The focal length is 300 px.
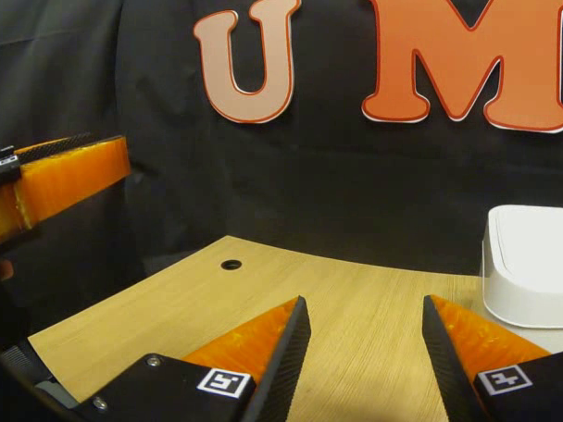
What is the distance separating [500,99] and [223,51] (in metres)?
0.538

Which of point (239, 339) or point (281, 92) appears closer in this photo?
point (239, 339)

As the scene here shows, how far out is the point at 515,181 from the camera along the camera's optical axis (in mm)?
381

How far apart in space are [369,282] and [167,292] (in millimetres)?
469

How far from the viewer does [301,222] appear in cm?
69.3

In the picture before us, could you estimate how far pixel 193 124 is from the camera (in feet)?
2.268

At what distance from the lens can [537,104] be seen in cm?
29.0

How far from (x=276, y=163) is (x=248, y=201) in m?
0.165

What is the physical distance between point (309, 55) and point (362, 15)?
122mm

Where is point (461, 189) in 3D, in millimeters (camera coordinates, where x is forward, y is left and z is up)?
(444, -309, 37)

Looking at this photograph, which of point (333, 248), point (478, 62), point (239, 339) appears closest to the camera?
point (239, 339)

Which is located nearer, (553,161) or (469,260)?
(553,161)

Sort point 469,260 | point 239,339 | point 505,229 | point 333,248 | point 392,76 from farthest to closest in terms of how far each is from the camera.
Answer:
point 333,248, point 469,260, point 392,76, point 505,229, point 239,339

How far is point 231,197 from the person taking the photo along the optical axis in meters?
0.777

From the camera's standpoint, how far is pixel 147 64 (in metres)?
0.548

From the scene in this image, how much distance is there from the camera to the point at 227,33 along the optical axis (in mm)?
504

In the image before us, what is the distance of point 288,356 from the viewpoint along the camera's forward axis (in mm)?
110

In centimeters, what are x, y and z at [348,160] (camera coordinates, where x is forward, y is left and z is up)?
(53.0, -12.3, 10.5)

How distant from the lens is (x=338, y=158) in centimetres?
54.0

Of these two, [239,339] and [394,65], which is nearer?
[239,339]

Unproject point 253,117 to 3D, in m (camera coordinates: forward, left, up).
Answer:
(0.589, 0.065, 0.214)

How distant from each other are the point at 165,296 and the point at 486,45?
2.740 feet

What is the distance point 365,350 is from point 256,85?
56.9 cm
